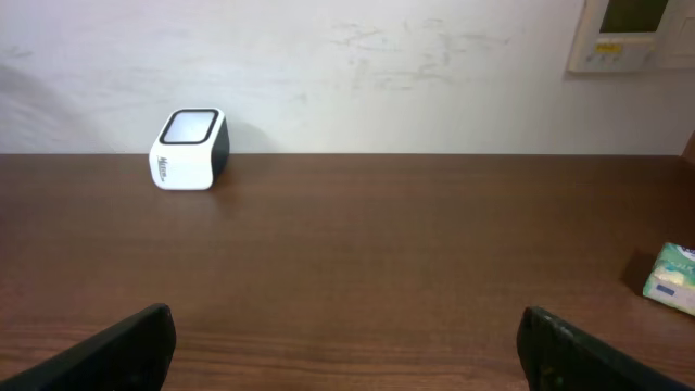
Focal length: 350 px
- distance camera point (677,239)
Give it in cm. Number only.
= 40.4
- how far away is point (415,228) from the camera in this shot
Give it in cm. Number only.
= 42.7
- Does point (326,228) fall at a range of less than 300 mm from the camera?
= Nope
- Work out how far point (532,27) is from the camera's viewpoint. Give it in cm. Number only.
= 52.5
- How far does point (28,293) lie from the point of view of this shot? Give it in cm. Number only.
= 33.9
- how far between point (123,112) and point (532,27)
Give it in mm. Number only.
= 683
